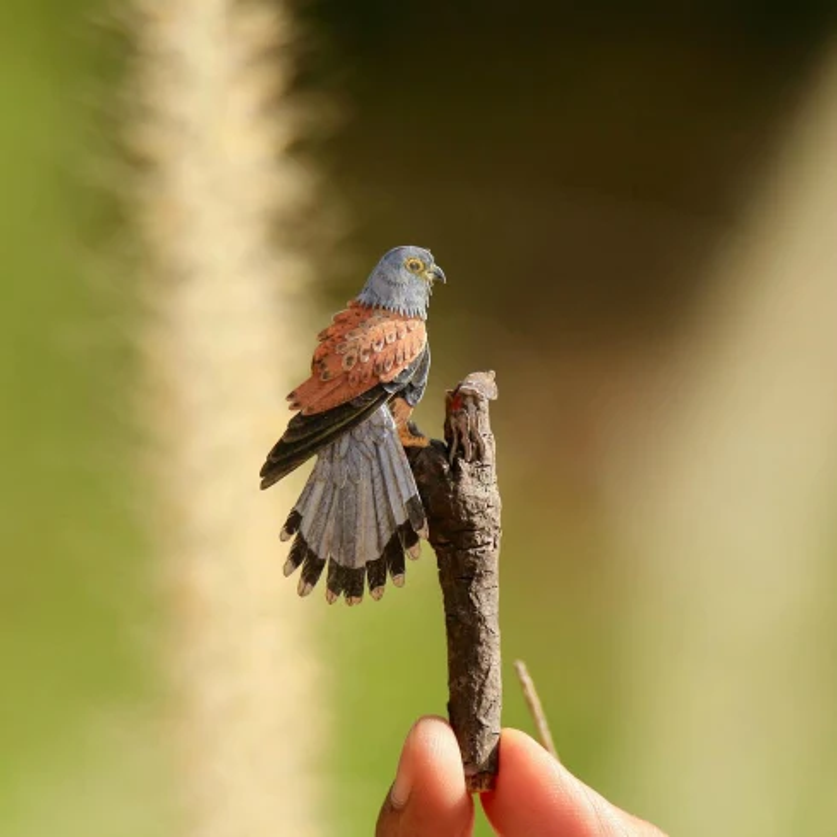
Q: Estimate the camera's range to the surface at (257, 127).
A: ~0.313 m
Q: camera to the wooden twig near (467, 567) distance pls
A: ~0.236 m
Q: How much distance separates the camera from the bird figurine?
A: ~0.230 m
